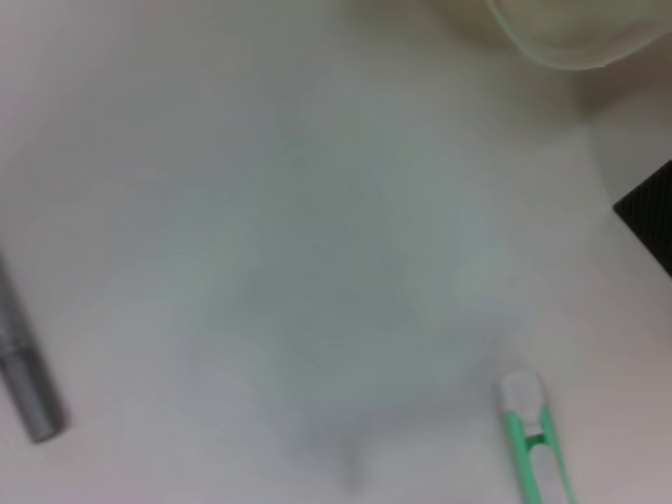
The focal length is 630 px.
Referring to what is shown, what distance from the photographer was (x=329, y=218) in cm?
25.1

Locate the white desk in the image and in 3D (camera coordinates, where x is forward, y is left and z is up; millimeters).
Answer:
(316, 242), at (248, 10, 4)

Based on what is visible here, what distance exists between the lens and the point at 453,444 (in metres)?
0.229

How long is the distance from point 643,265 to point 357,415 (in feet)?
0.404

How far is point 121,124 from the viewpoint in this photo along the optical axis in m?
0.261

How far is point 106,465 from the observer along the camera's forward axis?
0.746ft

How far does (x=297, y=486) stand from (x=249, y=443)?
23 mm

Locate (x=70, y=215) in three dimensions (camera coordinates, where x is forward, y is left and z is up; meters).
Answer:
(0.252, 0.107, 0.015)

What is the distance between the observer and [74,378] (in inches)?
9.26

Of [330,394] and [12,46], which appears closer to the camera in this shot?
[330,394]

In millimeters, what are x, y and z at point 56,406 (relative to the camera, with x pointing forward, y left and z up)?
(232, 104, -56)

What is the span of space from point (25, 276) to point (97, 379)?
4.9cm

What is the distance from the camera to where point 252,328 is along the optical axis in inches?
9.44

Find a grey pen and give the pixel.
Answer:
(23, 368)

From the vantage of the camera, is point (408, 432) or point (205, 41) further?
point (205, 41)

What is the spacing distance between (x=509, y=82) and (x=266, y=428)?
0.555 ft

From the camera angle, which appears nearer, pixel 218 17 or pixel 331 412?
pixel 331 412

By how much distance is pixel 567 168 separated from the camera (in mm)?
256

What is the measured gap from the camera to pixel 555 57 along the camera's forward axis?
21.5cm

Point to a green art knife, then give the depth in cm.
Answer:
(532, 442), 22.6 cm
